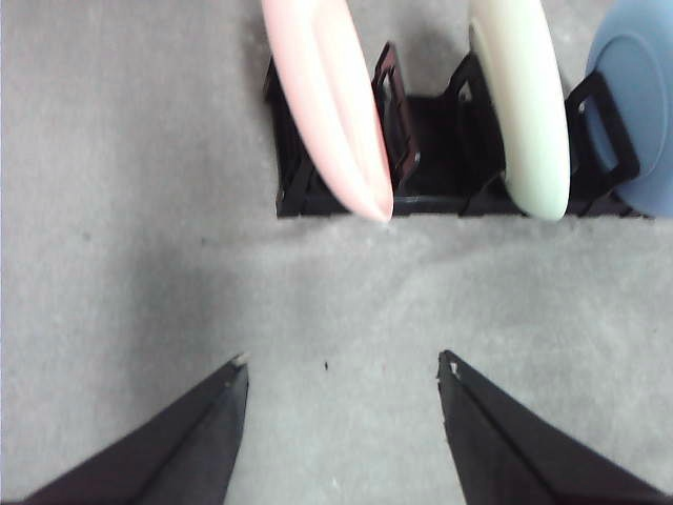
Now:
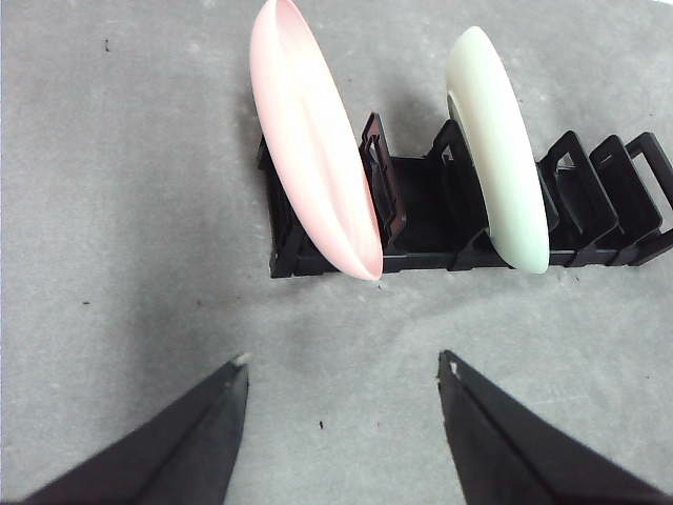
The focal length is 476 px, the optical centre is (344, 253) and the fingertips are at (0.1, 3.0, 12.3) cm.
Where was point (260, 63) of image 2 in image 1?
out of view
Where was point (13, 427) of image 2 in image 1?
[15, 359]
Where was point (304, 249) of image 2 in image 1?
[312, 189]
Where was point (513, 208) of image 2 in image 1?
[534, 150]
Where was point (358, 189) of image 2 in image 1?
[369, 127]
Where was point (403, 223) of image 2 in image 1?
[415, 164]
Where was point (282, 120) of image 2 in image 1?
[295, 51]
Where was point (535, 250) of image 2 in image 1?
[553, 197]
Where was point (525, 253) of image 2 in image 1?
[542, 199]
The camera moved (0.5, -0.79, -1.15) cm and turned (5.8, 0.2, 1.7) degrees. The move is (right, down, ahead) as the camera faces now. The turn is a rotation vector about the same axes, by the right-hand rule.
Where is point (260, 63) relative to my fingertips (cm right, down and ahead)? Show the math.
In image 1: out of view, so can't triangulate
Estimated depth ≈ 26.5 cm
Right of the camera = (x - centre x) · depth / focal length = (260 - 344) · 26.5 / 476 = -4.7 cm
Down from the camera = (y - centre y) · depth / focal length = (63 - 253) · 26.5 / 476 = -10.6 cm
Offset = (right, down, depth) - fingertips = (-4.7, -10.6, 26.5) - (0.1, 3.0, 12.3) = (-4.8, -13.6, 14.2) cm
Between the fingers? no
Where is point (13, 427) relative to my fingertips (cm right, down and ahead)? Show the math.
In image 1: (15, 359)
Lens distortion: small
Without the rotation = (15, 359) rotated by (-5.8, -0.2, -1.7) degrees = (7, 421)
Parallax in x = 7 - 13 = -6 px, too small to triangulate
Estimated depth ≈ 28.0 cm
Right of the camera = (x - centre x) · depth / focal length = (13 - 344) · 28.0 / 476 = -19.5 cm
Down from the camera = (y - centre y) · depth / focal length = (427 - 253) · 28.0 / 476 = 10.2 cm
Offset = (right, down, depth) - fingertips = (-19.5, 10.2, 28.0) - (0.1, 3.0, 12.3) = (-19.6, 7.2, 15.7) cm
Between the fingers? no
